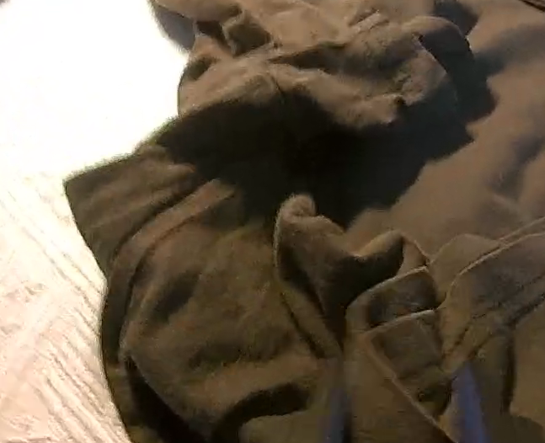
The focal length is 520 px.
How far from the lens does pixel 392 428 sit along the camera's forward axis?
0.11 metres

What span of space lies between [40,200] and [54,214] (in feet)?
0.04

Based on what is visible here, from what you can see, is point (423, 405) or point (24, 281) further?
point (24, 281)

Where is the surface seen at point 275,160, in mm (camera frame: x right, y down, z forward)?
(1, -20, 171)

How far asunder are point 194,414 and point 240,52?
5.69 inches

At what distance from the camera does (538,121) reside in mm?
194

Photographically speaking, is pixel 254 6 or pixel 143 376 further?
pixel 254 6

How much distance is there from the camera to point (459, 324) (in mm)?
125

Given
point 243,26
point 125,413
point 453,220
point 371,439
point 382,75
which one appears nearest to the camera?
point 371,439

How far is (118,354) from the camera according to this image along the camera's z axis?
0.14 meters

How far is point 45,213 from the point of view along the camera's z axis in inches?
7.51

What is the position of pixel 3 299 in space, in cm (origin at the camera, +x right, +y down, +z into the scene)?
(-9.9, 2.6, 16.9)

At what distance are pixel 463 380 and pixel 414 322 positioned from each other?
0.03 metres

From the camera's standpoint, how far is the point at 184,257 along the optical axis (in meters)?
0.14

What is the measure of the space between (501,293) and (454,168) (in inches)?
2.61

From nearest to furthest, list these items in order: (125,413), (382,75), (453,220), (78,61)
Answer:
(125,413) → (453,220) → (382,75) → (78,61)

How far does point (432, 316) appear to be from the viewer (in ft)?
0.42

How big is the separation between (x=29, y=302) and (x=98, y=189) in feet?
0.17

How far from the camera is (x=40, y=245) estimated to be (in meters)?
0.18

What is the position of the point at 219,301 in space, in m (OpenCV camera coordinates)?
(-0.015, 0.021, 0.139)

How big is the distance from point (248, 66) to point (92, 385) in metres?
0.12

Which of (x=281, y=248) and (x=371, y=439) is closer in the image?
(x=371, y=439)

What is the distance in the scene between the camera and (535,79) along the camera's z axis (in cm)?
21.3
